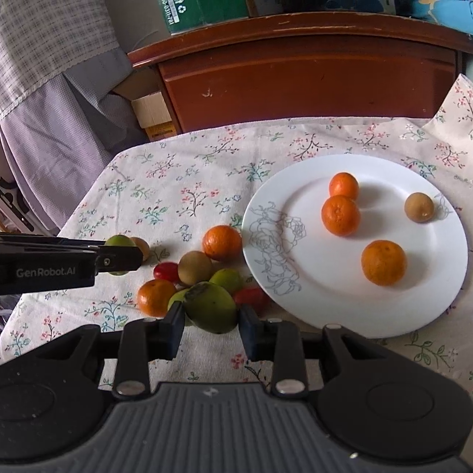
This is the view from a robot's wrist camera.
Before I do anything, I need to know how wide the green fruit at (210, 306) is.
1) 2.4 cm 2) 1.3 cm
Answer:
1
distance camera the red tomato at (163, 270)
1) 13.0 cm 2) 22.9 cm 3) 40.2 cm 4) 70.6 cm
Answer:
2
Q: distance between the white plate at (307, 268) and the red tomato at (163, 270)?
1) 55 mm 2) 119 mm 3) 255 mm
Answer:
2
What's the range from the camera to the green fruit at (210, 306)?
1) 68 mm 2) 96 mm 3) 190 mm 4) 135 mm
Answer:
4
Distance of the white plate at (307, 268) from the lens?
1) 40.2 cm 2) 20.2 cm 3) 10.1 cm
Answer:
2
